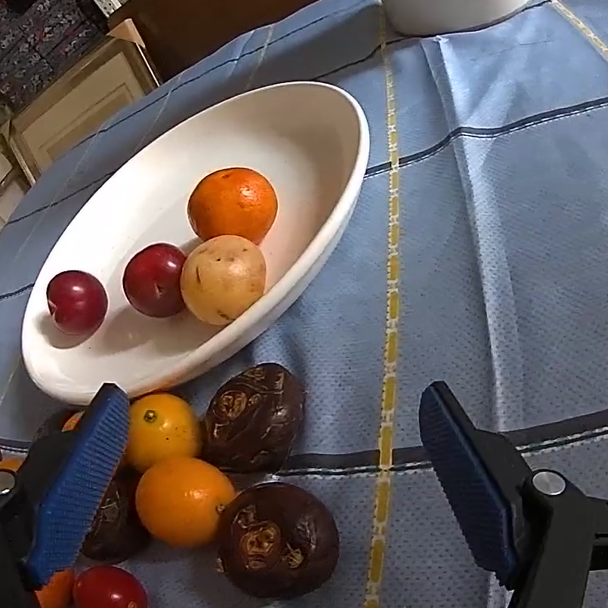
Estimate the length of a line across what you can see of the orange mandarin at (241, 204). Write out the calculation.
Physical size: about 4.8 cm
Edge pixels: (188, 200), (278, 208)
Size in pixels = sqrt((278 - 188)^2 + (208 - 200)^2) = 90 px
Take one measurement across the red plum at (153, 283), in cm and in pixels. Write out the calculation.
Physical size: about 3.8 cm
Edge pixels: (153, 316), (154, 244)
Size in pixels = sqrt((154 - 153)^2 + (316 - 244)^2) = 72 px
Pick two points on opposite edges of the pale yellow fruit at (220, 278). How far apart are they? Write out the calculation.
Physical size: about 4.3 cm
Edge pixels: (189, 311), (255, 244)
Size in pixels = sqrt((255 - 189)^2 + (311 - 244)^2) = 94 px
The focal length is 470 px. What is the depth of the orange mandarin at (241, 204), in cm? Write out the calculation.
Distance from the camera = focal length * physical size / size in pixels = 470 * 4.8 / 90 = 25.1 cm
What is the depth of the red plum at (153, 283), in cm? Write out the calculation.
Distance from the camera = focal length * physical size / size in pixels = 470 * 3.8 / 72 = 24.8 cm
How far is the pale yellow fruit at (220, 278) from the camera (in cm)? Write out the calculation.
Distance from the camera = focal length * physical size / size in pixels = 470 * 4.3 / 94 = 21.5 cm
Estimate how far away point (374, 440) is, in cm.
15.6
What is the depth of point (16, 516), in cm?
6.5
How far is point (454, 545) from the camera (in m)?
0.116
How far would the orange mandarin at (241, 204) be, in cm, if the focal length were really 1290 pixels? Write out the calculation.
Distance from the camera = focal length * physical size / size in pixels = 1290 * 4.8 / 90 = 68.8 cm
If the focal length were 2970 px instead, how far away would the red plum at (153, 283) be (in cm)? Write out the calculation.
Distance from the camera = focal length * physical size / size in pixels = 2970 * 3.8 / 72 = 156.8 cm
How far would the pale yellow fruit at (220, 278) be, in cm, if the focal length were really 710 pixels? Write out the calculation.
Distance from the camera = focal length * physical size / size in pixels = 710 * 4.3 / 94 = 32.5 cm
